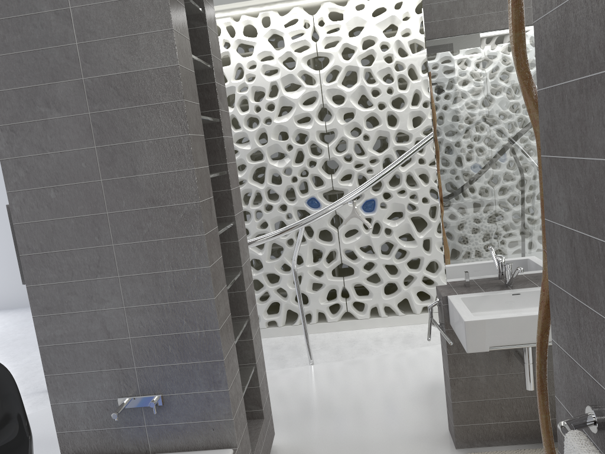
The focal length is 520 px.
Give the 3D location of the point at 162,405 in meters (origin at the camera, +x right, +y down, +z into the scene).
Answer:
(-0.59, 0.76, 2.23)

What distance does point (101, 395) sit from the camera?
7.40ft

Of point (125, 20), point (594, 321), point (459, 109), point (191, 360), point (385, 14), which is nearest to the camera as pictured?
point (594, 321)

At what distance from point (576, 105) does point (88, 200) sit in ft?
5.97

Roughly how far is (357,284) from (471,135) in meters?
2.91

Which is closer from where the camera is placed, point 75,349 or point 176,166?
point 176,166

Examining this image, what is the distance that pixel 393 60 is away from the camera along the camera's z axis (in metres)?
4.81

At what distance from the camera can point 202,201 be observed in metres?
2.13

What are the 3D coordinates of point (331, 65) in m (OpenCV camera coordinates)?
(0.27, -1.48, 4.83)

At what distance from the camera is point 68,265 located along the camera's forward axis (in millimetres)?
2177

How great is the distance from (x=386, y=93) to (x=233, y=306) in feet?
9.45

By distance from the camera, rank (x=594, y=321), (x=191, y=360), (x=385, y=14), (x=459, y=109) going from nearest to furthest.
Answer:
(x=594, y=321) < (x=191, y=360) < (x=459, y=109) < (x=385, y=14)

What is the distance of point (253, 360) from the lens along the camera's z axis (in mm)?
2792

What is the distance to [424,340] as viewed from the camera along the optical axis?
4.71m

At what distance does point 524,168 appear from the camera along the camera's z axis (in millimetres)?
2661

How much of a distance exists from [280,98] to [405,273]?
2.06m

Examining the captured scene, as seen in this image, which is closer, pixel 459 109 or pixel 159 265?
pixel 159 265

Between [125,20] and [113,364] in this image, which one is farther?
[113,364]

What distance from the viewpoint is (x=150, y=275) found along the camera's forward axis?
2155 mm

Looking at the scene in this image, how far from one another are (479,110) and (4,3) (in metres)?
2.15

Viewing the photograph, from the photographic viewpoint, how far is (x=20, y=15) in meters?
2.03

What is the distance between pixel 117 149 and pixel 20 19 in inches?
24.3

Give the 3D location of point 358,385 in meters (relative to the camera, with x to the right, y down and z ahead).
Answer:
(0.40, 1.11, 3.67)
